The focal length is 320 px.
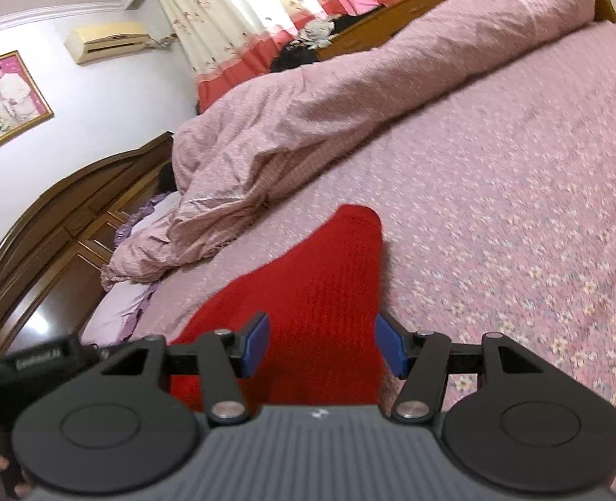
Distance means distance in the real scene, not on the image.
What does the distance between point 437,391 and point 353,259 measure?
20.6cm

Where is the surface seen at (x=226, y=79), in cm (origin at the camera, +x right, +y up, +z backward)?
(-70.8, 145.8, -235.5)

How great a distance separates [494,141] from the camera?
0.353 meters

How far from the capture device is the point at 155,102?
83.53 inches

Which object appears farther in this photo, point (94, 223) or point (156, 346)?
point (94, 223)

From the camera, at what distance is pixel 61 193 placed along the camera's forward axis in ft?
4.063

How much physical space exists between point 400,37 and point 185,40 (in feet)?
8.311

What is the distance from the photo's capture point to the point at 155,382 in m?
0.066

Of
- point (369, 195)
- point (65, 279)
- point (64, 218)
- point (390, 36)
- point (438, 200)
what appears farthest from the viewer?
point (390, 36)

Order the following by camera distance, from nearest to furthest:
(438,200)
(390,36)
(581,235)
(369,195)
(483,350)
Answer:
(483,350) < (581,235) < (438,200) < (369,195) < (390,36)

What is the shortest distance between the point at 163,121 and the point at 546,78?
245.6 cm

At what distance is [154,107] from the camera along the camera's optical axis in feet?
6.900

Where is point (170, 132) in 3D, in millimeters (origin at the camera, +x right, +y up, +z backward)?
(-1078, 909, -2163)

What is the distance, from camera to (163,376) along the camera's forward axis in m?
0.073

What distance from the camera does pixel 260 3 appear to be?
2.105 meters

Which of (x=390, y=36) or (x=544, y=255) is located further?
(x=390, y=36)

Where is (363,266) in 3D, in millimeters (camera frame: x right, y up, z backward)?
(47, -13, -264)

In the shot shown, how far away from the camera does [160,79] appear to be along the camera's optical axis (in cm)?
225.6

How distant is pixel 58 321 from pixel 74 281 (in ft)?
0.674

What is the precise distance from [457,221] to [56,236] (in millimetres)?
1608

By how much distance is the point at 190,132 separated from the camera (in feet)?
4.202

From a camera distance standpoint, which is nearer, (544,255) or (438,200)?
(544,255)

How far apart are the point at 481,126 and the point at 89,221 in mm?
1686
